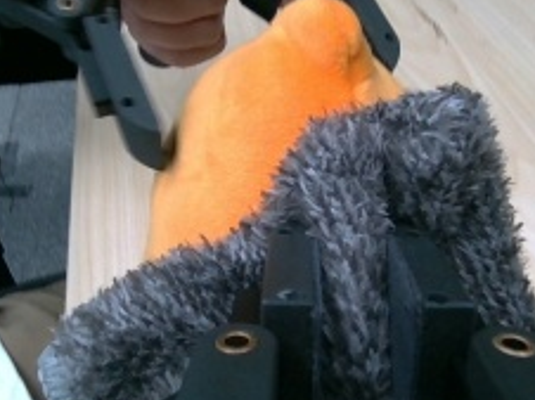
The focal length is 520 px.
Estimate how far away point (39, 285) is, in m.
0.438
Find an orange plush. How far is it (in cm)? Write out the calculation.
Position in the image: (306, 74)
Opposite edges: (151, 205), (361, 35)
Size in the image = sqrt((361 - 151)^2 + (205 - 35)^2) = 270 px
Actual size: about 8.3 cm
Depth = focal length * actual size / size in the image = 520 * 8.3 / 270 = 16.0 cm
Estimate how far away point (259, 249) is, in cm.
10.0
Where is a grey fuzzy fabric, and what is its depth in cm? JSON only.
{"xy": [391, 164], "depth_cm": 10.1}
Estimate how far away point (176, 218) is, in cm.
14.9
